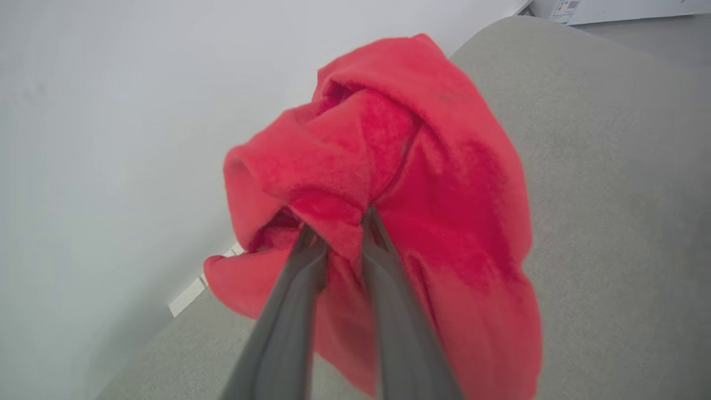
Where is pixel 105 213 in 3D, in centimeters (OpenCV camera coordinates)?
(-35.6, 3.1, 37.6)

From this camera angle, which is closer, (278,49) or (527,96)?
(278,49)

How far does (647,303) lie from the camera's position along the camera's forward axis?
0.291 meters

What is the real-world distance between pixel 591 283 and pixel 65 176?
640mm

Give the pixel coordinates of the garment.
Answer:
(421,184)

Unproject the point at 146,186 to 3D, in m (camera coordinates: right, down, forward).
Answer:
(-0.305, -0.008, 0.391)

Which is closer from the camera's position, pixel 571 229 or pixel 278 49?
pixel 571 229

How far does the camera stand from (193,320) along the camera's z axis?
0.361 m

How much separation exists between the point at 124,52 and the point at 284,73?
0.198 metres

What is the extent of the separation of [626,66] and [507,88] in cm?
23.9

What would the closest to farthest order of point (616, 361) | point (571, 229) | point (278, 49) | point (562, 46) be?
point (616, 361)
point (571, 229)
point (278, 49)
point (562, 46)

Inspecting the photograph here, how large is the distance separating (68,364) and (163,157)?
1.542ft

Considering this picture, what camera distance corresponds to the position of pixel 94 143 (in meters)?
0.314

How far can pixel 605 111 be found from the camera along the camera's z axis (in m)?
0.427

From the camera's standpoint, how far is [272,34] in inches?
14.50

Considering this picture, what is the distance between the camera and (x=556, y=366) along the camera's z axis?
273 millimetres

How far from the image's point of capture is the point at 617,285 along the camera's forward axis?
0.302m

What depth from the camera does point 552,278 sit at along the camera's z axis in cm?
31.2
